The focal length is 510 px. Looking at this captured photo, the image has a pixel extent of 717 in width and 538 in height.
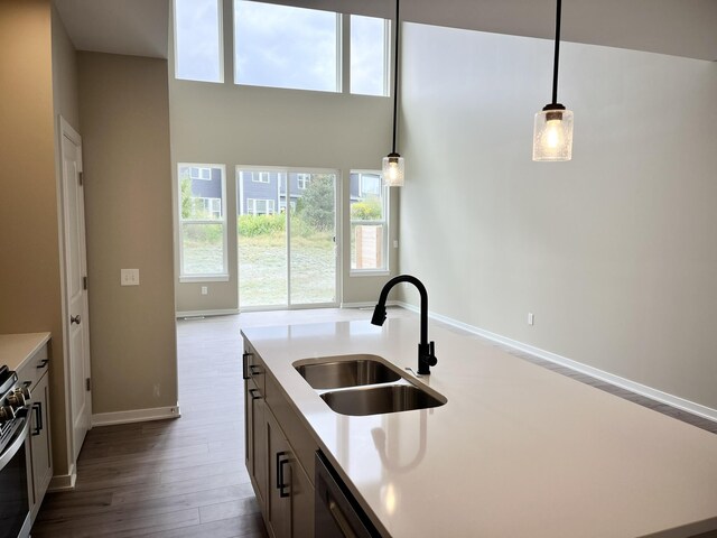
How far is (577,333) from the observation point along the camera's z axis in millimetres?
5086

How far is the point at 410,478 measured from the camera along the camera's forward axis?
1151mm

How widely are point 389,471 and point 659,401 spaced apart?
3955 mm

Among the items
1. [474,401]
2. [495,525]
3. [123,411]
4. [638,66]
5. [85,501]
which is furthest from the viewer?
[638,66]

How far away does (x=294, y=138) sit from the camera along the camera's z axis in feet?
26.8

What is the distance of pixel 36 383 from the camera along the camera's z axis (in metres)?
2.43

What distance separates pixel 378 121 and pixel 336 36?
1.55 meters

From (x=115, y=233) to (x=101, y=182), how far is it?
36cm

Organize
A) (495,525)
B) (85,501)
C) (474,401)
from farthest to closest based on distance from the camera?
(85,501)
(474,401)
(495,525)

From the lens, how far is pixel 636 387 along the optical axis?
4.46 meters

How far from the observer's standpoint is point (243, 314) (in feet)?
26.2

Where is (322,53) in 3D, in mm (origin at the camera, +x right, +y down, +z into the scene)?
(-605, -3584, 8453)

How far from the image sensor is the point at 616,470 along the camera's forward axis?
1193mm

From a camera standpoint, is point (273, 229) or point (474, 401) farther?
point (273, 229)

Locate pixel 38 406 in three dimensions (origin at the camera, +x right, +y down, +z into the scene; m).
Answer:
(-1.52, 0.65, 2.41)

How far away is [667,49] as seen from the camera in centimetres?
362

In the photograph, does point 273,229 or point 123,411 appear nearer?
point 123,411

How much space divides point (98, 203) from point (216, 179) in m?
4.55

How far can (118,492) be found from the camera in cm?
278

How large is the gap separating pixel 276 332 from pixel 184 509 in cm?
102

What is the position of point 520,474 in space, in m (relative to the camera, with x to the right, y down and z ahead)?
(0.37, 0.47, 1.17)

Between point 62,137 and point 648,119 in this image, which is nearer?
point 62,137

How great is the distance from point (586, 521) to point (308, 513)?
860 millimetres
